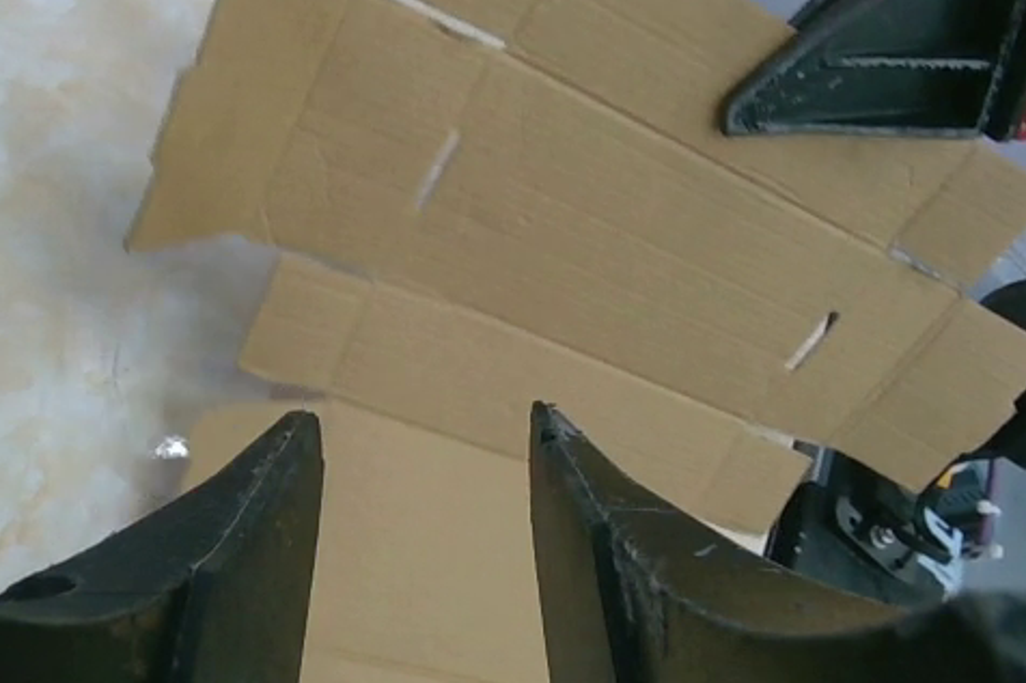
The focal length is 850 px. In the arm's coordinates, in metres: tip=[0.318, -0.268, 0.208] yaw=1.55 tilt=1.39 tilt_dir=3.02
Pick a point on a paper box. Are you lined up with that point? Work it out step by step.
Paper box: pixel (578, 214)
Where the gripper would land, going straight down: (180, 599)
Gap right in the picture ≈ 0.094 m
Gap up in the picture ≈ 0.118 m
Picture right, in the arm's axes = (cos(yaw), sin(yaw)) = (cos(1.55), sin(1.55)) = (0.021, 1.000)
Picture up, in the arm's axes = (-sin(yaw), cos(yaw)) = (-1.000, 0.021)
Move = gap right × picture right + gap up × picture up = 0.094 × (0.021, 1.000) + 0.118 × (-1.000, 0.021) = (-0.116, 0.096) m
Target = tip + move = (0.318, -0.268) + (-0.116, 0.096) = (0.202, -0.172) m
Distance to move = √((-0.116)² + 0.096²) = 0.151 m
Lined up (within 0.02 m)? 0.151 ≥ 0.02, so no
